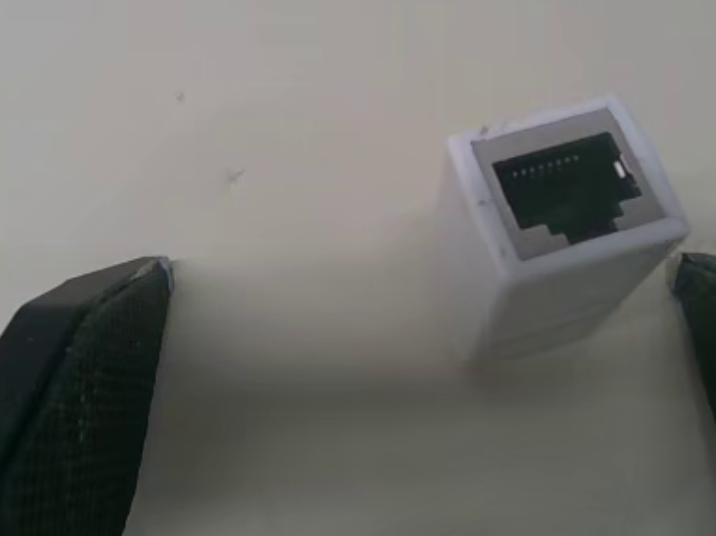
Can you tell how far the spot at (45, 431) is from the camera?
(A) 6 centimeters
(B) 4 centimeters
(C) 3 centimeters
(A)
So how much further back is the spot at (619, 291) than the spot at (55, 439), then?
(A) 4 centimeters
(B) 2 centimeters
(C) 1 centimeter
(B)
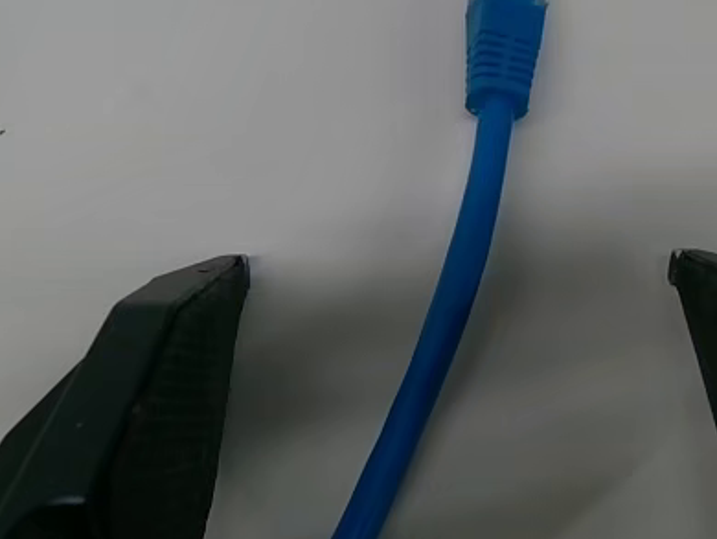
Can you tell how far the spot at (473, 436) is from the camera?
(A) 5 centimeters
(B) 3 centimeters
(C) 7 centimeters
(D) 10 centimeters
(D)
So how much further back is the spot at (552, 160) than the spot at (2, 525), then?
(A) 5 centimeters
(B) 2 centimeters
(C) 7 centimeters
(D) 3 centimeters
(A)
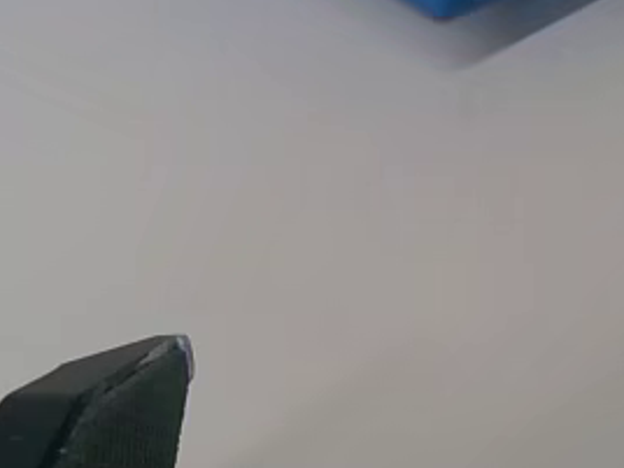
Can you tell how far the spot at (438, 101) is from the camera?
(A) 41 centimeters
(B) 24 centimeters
(B)
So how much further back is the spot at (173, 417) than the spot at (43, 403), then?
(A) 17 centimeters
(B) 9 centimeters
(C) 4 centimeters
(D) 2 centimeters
(D)
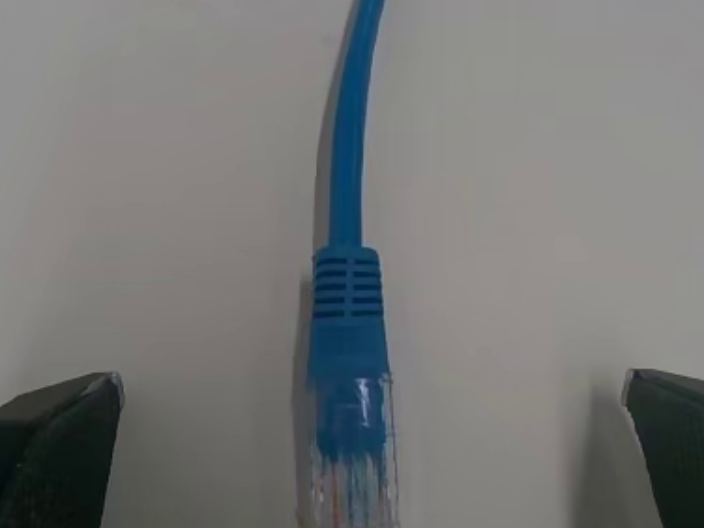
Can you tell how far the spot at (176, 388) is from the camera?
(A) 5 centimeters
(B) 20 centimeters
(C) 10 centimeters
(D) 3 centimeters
(C)
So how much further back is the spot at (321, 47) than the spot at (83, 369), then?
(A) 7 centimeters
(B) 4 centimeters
(B)
